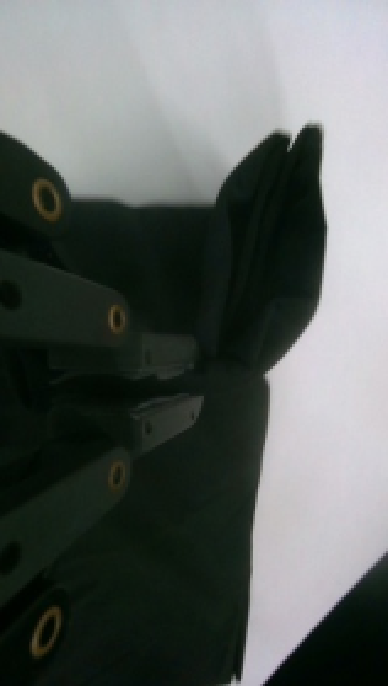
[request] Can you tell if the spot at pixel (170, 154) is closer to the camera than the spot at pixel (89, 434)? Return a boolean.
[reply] false
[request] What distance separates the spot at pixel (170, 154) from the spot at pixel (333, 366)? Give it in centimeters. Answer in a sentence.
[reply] In the real scene, the spot at pixel (170, 154) and the spot at pixel (333, 366) are separated by 18.8 centimetres, point to point.
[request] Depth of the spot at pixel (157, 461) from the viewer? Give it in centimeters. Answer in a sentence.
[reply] Looking through the camera, the spot at pixel (157, 461) is about 21.1 centimetres away.
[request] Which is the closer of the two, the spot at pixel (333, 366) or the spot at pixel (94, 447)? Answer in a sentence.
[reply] Depth-wise, of the spot at pixel (333, 366) and the spot at pixel (94, 447), the nearer is the spot at pixel (94, 447).
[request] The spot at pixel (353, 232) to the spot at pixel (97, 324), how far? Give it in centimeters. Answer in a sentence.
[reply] The spot at pixel (353, 232) and the spot at pixel (97, 324) sit about 21.7 centimetres from each other.
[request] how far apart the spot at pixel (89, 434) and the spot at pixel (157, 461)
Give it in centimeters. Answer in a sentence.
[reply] As the crow flies, the spot at pixel (89, 434) to the spot at pixel (157, 461) is 14.0 centimetres.
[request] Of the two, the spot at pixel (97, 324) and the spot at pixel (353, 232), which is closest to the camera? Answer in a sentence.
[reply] Looking at the spot at pixel (97, 324) and the spot at pixel (353, 232), the camera sits closer to the spot at pixel (97, 324).
